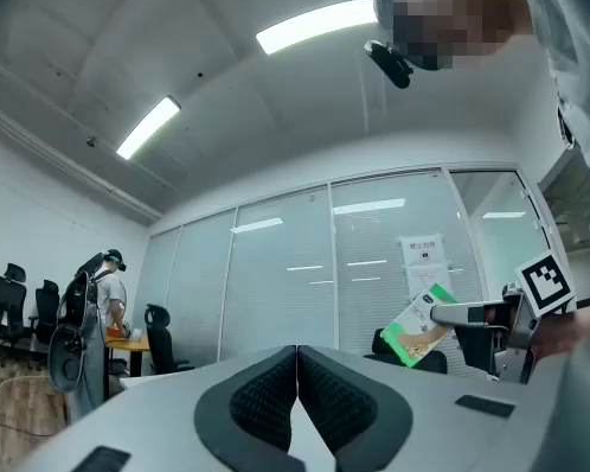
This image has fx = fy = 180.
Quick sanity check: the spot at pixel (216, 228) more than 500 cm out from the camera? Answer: Nope
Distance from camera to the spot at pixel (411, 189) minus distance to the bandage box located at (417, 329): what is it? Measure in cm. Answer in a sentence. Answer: The gap is 128 cm.
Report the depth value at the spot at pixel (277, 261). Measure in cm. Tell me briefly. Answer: Estimated at 162 cm.
